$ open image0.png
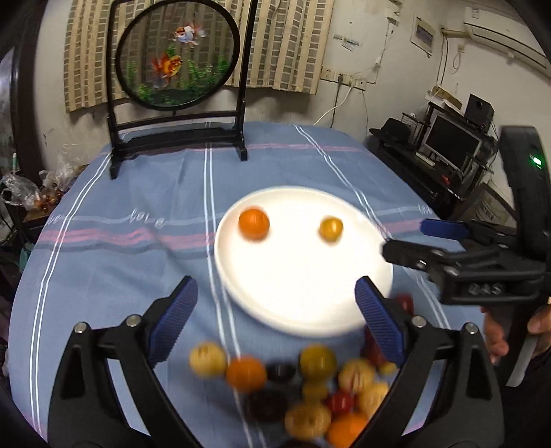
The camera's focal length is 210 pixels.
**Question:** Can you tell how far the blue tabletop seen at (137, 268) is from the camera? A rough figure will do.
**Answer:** Around 23 centimetres.

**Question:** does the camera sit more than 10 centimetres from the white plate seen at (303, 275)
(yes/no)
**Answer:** yes

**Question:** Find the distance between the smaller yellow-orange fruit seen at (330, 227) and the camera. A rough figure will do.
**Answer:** The smaller yellow-orange fruit seen at (330, 227) sits about 31 centimetres away.

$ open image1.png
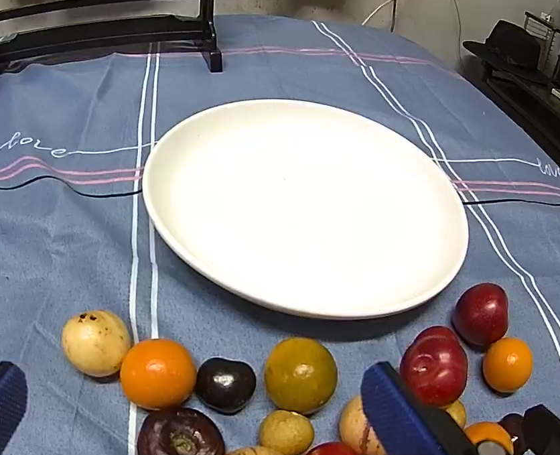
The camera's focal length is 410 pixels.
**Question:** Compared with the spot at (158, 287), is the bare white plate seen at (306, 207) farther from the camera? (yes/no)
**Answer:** yes

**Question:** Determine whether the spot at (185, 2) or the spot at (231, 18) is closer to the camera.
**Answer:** The spot at (231, 18) is closer to the camera.

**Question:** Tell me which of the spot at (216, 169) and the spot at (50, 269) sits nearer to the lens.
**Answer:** The spot at (50, 269) sits closer.

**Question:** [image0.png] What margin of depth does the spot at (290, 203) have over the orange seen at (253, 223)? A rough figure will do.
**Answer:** Roughly 8 centimetres.

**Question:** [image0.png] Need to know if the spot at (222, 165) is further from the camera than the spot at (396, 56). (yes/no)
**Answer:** no

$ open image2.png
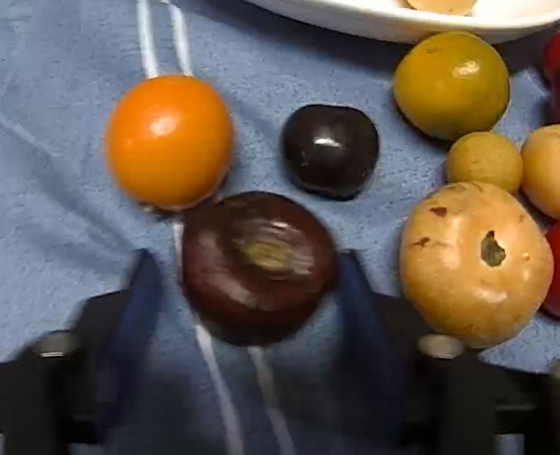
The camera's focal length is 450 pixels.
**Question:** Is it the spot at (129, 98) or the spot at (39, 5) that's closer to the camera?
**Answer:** The spot at (129, 98), by the look of it.

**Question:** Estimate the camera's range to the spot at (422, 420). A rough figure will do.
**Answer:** Maybe 7 centimetres.

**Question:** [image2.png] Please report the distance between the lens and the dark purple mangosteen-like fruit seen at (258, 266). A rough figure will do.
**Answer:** Estimated at 11 centimetres.

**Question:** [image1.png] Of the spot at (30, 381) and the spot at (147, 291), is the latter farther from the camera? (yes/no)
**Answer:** yes

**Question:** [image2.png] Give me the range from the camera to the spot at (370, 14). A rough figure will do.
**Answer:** The depth is 14 centimetres.

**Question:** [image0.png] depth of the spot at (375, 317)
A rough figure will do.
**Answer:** Close to 8 centimetres.

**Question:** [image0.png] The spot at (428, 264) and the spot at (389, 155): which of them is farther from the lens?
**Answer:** The farther one is the spot at (389, 155).

